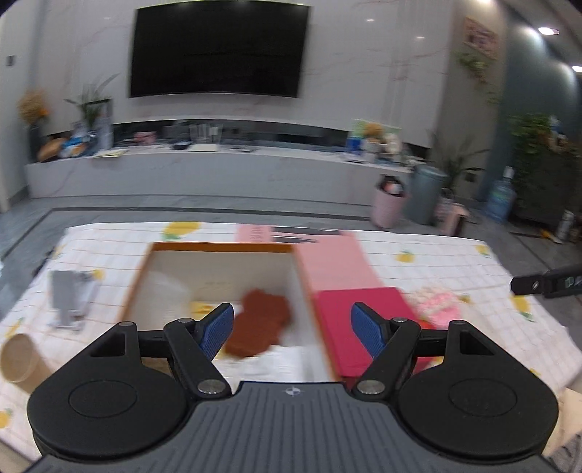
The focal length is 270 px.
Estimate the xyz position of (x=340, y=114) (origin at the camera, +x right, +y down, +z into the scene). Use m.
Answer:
(0.348, -0.956, 1.834)

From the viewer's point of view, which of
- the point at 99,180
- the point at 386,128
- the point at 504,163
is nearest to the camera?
the point at 99,180

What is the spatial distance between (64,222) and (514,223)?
409.3 cm

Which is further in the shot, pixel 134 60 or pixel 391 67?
pixel 391 67

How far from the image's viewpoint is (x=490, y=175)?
7.409ft

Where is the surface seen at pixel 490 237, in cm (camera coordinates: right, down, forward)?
(168.2, -5.4, 188.1)

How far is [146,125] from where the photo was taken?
1.67 meters

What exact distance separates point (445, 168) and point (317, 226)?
1383mm

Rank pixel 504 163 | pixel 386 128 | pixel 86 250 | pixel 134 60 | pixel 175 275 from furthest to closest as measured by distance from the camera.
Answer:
pixel 504 163 → pixel 386 128 → pixel 134 60 → pixel 86 250 → pixel 175 275

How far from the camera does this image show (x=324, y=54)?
1574 mm

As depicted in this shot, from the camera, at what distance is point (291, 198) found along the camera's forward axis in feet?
6.09

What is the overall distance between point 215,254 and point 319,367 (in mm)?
222

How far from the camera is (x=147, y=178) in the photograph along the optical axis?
1.63m

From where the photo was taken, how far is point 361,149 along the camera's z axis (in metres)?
1.94

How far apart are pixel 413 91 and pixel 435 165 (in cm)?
70.2

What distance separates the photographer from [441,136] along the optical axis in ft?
6.56

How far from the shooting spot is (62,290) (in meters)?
0.31

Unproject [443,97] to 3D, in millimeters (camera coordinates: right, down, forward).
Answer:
(1267, -1232, 1804)

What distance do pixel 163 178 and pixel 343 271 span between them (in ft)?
5.10

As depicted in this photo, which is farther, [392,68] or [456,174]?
[456,174]

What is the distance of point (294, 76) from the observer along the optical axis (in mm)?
1563

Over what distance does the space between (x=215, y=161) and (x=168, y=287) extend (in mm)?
1426

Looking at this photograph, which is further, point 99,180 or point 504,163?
point 504,163
